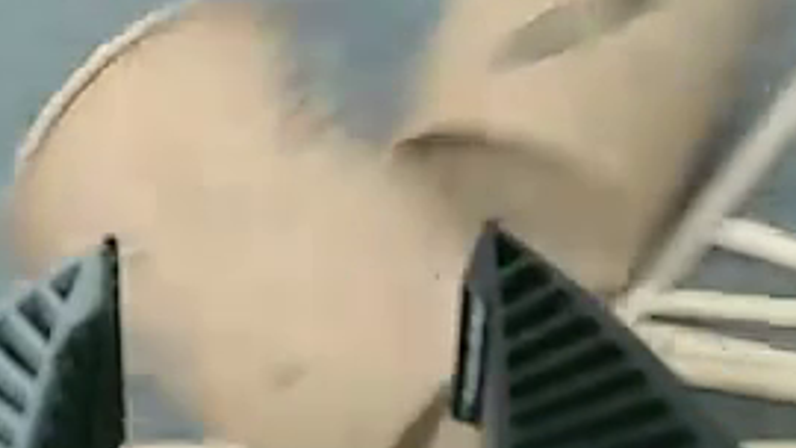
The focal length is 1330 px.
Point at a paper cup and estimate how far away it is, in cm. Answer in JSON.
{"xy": [293, 263], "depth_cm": 21.9}
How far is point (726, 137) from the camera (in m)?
0.31
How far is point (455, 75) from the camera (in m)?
0.26
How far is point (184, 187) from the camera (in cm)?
22.8
